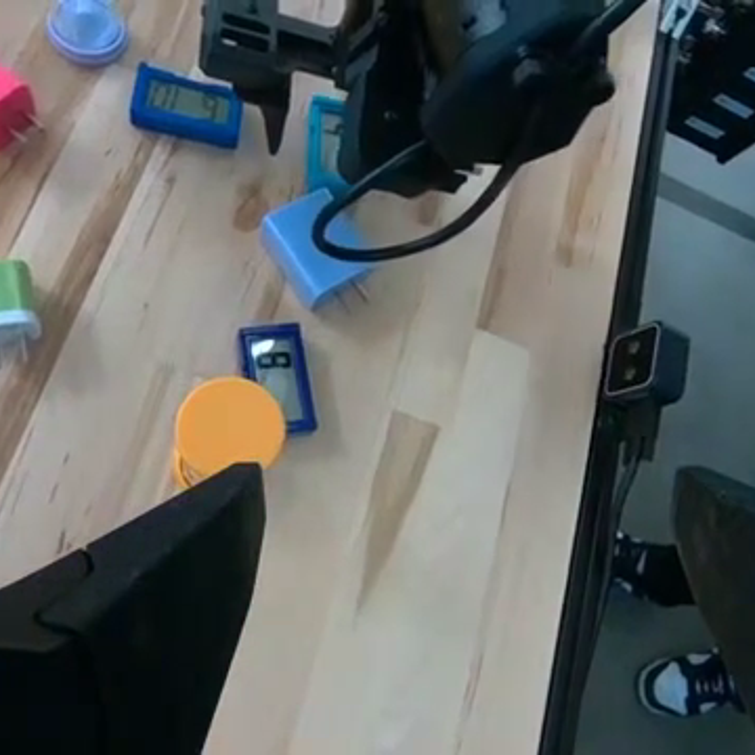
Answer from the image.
### To get rid of the blue rectangle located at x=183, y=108 with a single half-width crop, which side should I cut away, left or right?
left

### Moving sideways at a steady speed, the blue rectangle would exit the picture quickest by heading which way, left or right?
left

